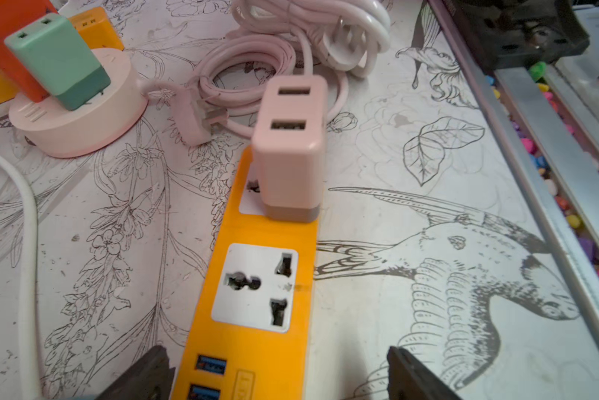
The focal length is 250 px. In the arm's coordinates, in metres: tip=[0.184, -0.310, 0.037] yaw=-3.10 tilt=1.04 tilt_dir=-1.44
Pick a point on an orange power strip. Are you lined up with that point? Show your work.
Orange power strip: at (244, 348)
Where the gripper would land if lowered straight down: (286, 364)
Error right in the picture ≈ -0.019 m
Error up in the picture ≈ 0.007 m
Picture right, in the arm's axes = (cos(yaw), sin(yaw)) = (cos(-3.10), sin(-3.10)) = (-0.999, -0.042)
Picture up, in the arm's axes = (-sin(yaw), cos(yaw)) = (0.042, -0.999)
Move = error right · picture right + error up · picture up = -0.019 · (-0.999, -0.042) + 0.007 · (0.042, -0.999) = (0.019, -0.006) m
New position = tip + move = (0.184, -0.310) + (0.019, -0.006) = (0.203, -0.316) m
Length of the move = √(0.019² + (-0.006)²) = 0.01992 m
Lined up (within 0.02 m)? 0.01992 < 0.02, so yes
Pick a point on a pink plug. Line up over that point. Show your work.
Pink plug: at (288, 154)
Where the gripper would land if lowered straight down: (286, 364)
Error right in the picture ≈ 0.008 m
Error up in the picture ≈ 0.072 m
Picture right, in the arm's axes = (cos(yaw), sin(yaw)) = (cos(-3.10), sin(-3.10)) = (-0.999, -0.042)
Picture up, in the arm's axes = (-sin(yaw), cos(yaw)) = (0.042, -0.999)
Move = error right · picture right + error up · picture up = 0.008 · (-0.999, -0.042) + 0.072 · (0.042, -0.999) = (-0.005, -0.072) m
New position = tip + move = (0.184, -0.310) + (-0.005, -0.072) = (0.179, -0.382) m
Length of the move = √((-0.005)² + (-0.072)²) = 0.072 m
Lined up before the move (within 0.02 m)? 0.072 ≥ 0.02, so no
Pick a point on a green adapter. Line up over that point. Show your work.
Green adapter: at (55, 58)
Where the gripper would land if lowered straight down: (286, 364)
Error right in the picture ≈ -0.150 m
Error up in the picture ≈ 0.170 m
Picture right, in the arm's axes = (cos(yaw), sin(yaw)) = (cos(-3.10), sin(-3.10)) = (-0.999, -0.042)
Picture up, in the arm's axes = (-sin(yaw), cos(yaw)) = (0.042, -0.999)
Move = error right · picture right + error up · picture up = -0.150 · (-0.999, -0.042) + 0.170 · (0.042, -0.999) = (0.157, -0.164) m
New position = tip + move = (0.184, -0.310) + (0.157, -0.164) = (0.341, -0.474) m
Length of the move = √(0.157² + (-0.164)²) = 0.227 m
Lined up before the move (within 0.02 m)? 0.227 ≥ 0.02, so no
